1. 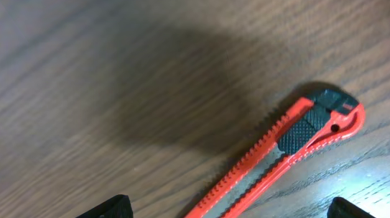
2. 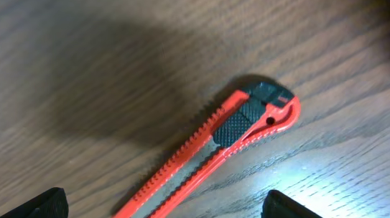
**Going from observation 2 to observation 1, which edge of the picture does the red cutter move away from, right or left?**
left

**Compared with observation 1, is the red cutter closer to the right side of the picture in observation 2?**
no

